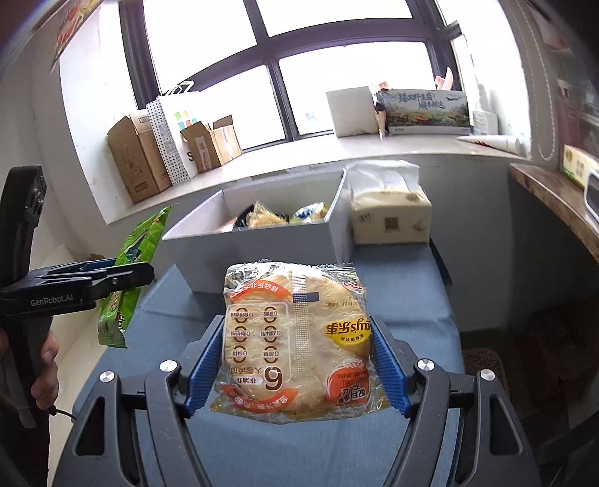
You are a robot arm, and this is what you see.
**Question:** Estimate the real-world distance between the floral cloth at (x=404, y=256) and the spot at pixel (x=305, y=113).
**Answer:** Not found

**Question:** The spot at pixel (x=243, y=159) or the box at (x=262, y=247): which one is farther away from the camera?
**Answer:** The spot at pixel (x=243, y=159)

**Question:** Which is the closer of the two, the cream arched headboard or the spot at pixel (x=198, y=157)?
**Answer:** No cream arched headboard visible

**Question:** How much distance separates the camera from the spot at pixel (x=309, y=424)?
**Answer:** Roughly 18 cm

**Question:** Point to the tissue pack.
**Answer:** (x=389, y=217)

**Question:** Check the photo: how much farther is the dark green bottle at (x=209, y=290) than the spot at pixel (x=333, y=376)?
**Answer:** Dark green bottle not found

